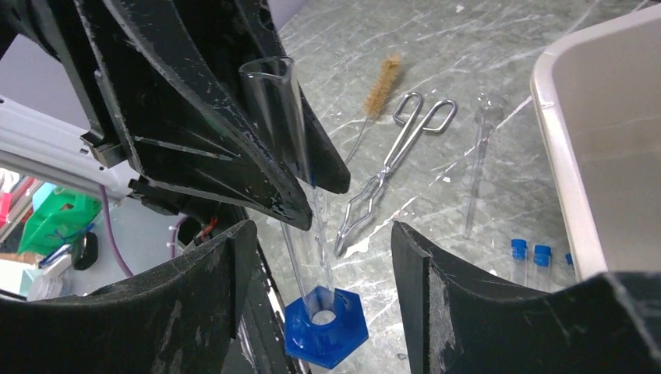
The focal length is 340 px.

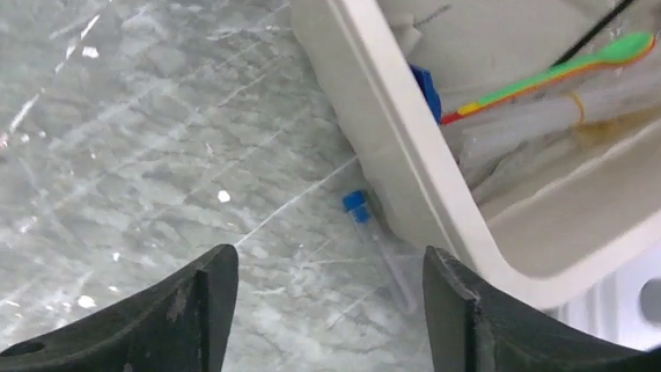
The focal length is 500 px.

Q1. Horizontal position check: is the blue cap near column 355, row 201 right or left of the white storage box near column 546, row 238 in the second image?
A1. left

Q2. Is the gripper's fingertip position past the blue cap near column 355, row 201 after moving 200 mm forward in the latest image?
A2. Yes

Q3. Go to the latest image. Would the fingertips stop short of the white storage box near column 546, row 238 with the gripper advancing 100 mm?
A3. No

